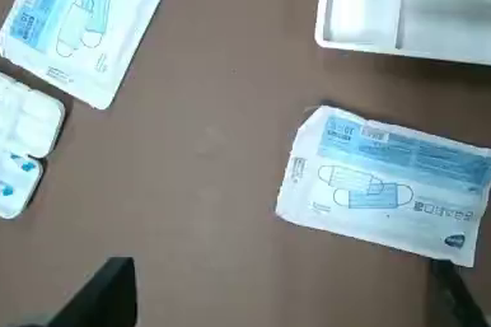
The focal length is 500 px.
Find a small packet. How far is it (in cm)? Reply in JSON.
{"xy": [388, 185], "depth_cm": 57.4}
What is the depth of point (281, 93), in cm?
57.8
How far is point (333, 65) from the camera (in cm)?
57.5
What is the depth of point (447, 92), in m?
0.577
